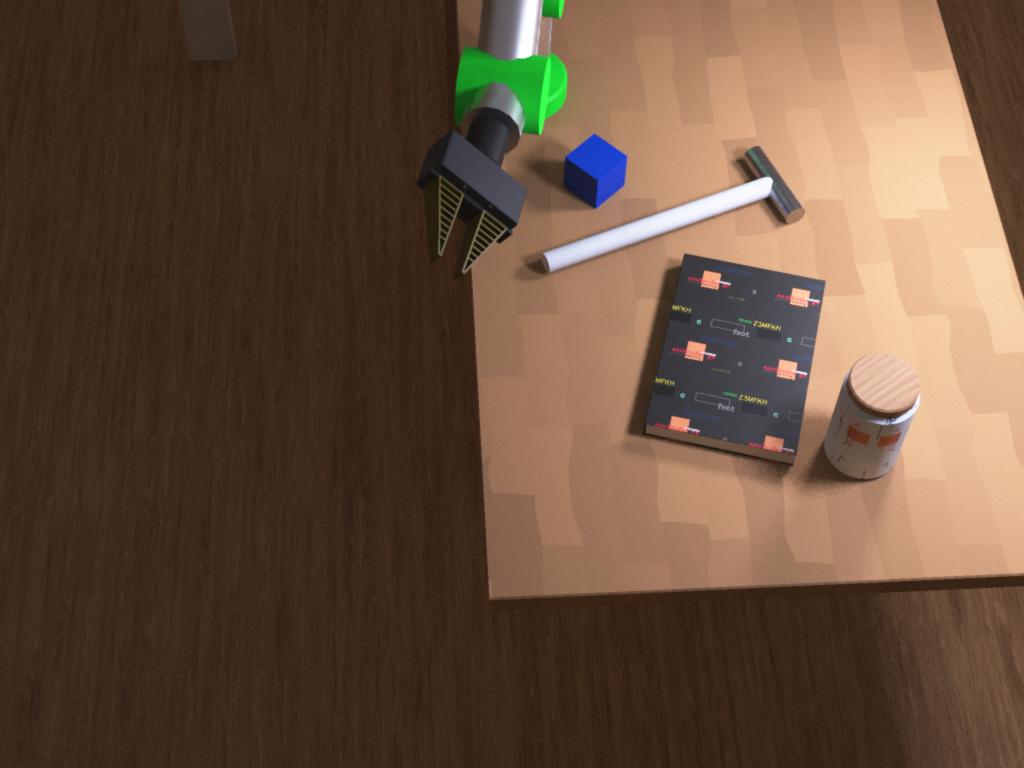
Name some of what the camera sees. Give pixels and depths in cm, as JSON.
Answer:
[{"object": "jar", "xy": [872, 416], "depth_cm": 168.1}, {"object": "hammer", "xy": [687, 214], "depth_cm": 195.8}]

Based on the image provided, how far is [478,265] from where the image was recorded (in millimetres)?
1940

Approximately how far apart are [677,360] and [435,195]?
0.390 meters

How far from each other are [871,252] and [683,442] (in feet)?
1.203

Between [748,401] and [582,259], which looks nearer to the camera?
[748,401]

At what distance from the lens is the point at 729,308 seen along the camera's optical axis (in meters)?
1.880

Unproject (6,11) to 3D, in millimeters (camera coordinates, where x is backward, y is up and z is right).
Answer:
(-3287, 757, -1028)

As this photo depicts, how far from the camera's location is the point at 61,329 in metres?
2.845

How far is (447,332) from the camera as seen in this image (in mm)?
2852

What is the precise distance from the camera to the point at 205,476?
2682 millimetres

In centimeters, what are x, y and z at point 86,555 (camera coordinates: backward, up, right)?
(-259.7, -27.6, -68.4)

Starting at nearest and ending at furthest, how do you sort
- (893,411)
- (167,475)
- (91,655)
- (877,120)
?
(893,411), (877,120), (91,655), (167,475)

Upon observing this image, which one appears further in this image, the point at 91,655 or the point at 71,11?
the point at 71,11

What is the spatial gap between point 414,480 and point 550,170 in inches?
31.94

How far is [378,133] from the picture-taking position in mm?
3113

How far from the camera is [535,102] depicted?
5.632 feet

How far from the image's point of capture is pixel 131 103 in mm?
3149

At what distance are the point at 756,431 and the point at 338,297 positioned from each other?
4.153 feet
